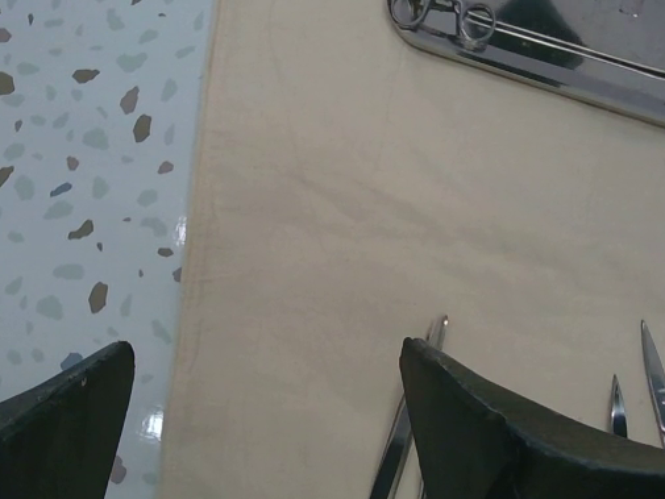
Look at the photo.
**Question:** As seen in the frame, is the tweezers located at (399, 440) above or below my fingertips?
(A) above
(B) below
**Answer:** B

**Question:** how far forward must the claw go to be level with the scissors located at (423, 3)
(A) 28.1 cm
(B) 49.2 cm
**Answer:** A

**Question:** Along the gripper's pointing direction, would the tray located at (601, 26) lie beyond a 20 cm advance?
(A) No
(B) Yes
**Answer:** B

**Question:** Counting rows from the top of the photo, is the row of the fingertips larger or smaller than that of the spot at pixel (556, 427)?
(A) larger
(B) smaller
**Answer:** B

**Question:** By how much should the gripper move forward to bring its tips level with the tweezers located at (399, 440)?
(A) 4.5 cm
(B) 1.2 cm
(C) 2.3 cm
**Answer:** A

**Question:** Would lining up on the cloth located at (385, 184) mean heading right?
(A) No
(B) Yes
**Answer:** B

